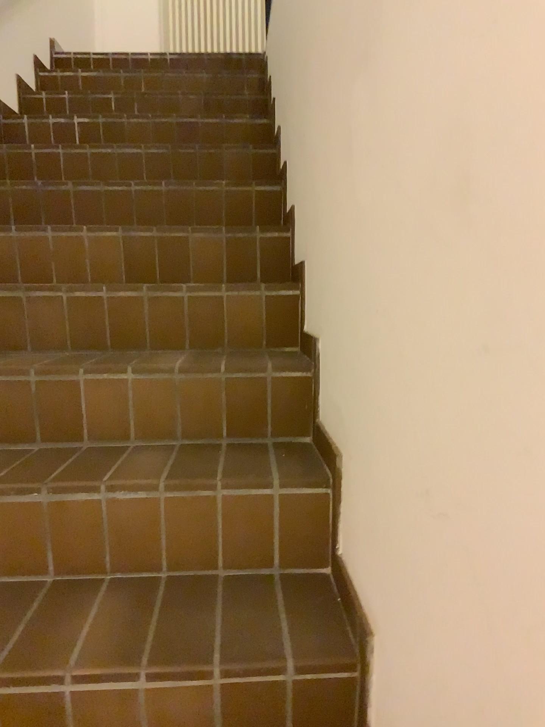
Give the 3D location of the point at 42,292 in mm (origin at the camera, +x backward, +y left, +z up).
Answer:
(-1639, 615, 169)

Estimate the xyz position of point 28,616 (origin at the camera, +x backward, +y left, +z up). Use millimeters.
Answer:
(-1004, 400, -429)

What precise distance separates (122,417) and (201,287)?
0.46 metres

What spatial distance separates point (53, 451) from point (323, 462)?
58cm

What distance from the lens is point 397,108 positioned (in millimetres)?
715

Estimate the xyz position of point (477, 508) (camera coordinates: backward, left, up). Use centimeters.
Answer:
(-49, -16, -12)

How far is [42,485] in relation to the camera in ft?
3.69

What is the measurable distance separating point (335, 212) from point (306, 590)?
691mm

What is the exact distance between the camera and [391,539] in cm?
75

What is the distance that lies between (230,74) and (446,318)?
10.2 feet

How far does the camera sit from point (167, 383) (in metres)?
1.37

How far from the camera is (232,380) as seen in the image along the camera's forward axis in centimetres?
138

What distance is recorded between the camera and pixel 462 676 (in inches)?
20.4

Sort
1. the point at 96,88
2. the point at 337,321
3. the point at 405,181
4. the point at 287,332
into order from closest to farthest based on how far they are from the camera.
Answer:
the point at 405,181 → the point at 337,321 → the point at 287,332 → the point at 96,88

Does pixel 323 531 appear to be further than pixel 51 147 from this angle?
No

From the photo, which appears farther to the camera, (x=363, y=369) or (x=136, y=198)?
(x=136, y=198)

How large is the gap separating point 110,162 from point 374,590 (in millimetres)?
2012

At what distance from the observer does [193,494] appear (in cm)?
112

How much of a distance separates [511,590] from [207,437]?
1.02 m

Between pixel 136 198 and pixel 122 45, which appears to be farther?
pixel 122 45

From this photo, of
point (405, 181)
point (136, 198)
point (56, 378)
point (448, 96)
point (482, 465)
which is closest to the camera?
point (482, 465)

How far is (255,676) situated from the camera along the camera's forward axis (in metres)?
0.88

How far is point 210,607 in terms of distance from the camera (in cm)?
101
